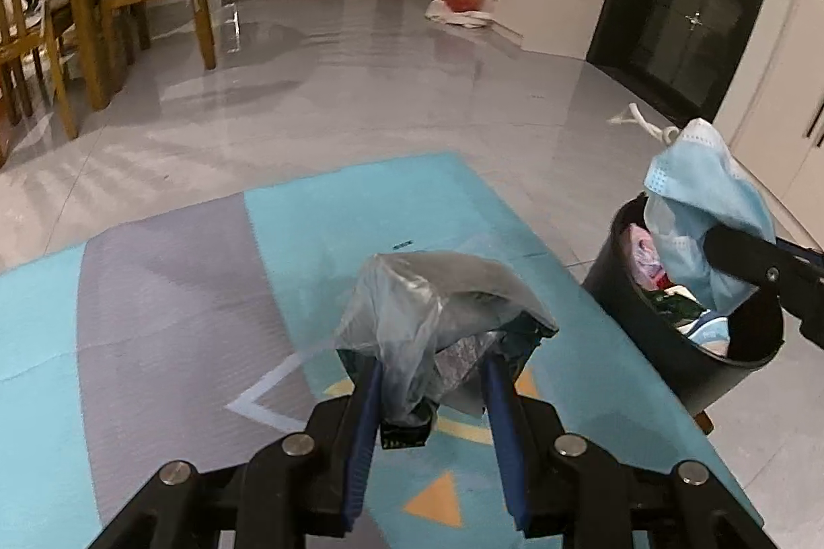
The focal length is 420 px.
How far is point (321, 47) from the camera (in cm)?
161.7
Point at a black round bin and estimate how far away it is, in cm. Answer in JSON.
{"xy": [697, 374], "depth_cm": 28.5}
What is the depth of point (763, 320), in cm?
33.7
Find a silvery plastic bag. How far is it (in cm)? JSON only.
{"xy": [428, 313], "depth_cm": 10.8}
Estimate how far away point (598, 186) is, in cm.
112.3
